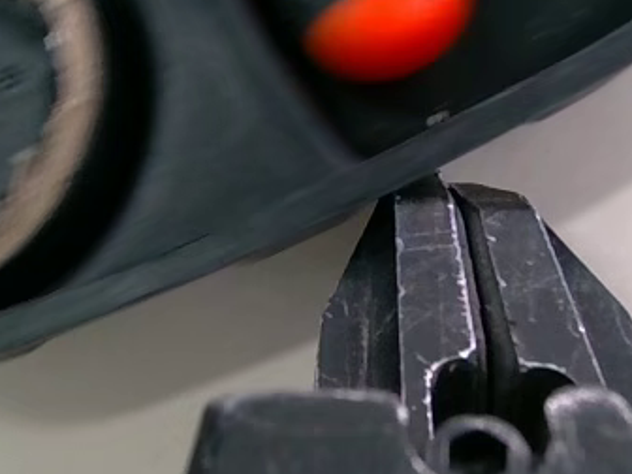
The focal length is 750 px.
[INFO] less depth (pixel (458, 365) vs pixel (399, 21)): Pixel (458, 365)
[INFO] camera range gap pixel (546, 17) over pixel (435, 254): 33 mm
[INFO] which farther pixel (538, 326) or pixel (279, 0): Pixel (279, 0)
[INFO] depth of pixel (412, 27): 97 mm
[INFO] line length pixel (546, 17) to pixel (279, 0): 40 mm
